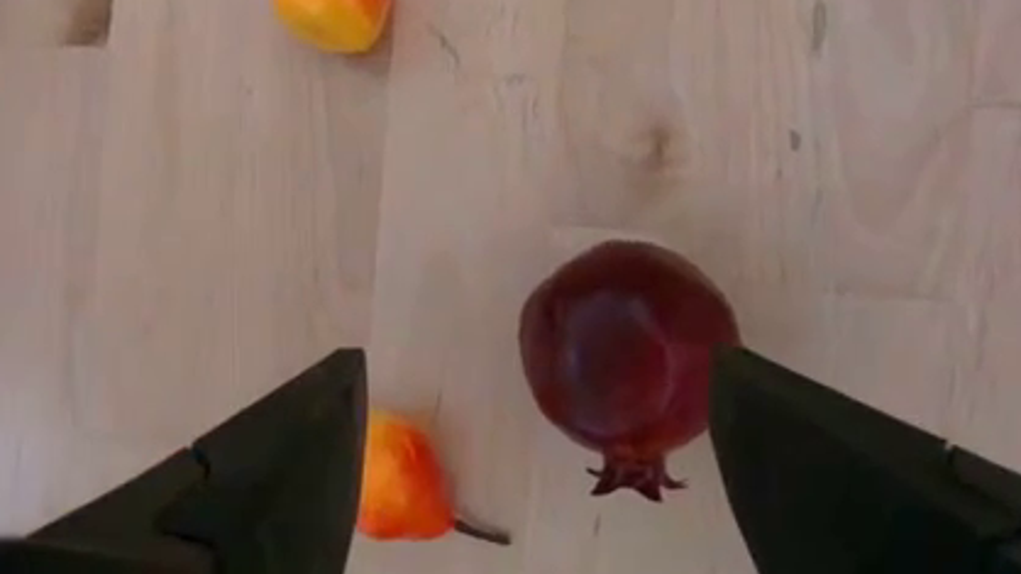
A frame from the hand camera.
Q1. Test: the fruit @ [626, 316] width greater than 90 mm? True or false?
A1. false

